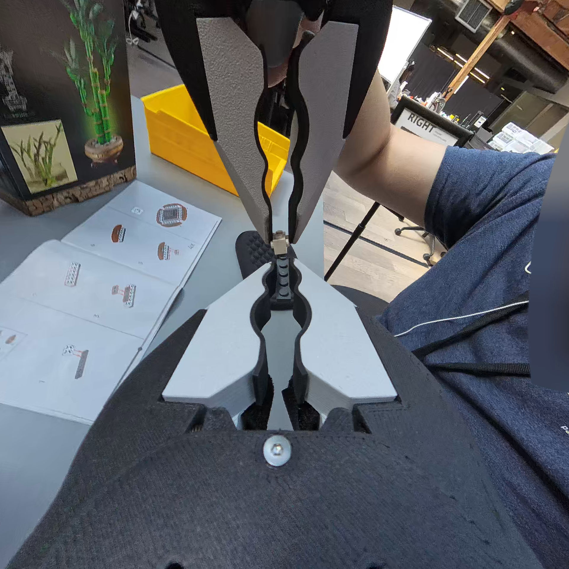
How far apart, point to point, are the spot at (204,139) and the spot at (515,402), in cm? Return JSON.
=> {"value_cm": 61.4}
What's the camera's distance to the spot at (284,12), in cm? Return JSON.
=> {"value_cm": 10.6}
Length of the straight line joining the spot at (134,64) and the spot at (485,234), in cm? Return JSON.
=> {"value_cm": 372.7}
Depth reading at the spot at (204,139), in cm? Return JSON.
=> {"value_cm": 48.5}
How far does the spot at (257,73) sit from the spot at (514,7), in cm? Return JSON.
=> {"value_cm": 816.2}
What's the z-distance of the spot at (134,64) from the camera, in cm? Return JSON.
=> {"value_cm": 256.6}
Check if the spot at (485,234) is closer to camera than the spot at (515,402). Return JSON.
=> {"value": false}
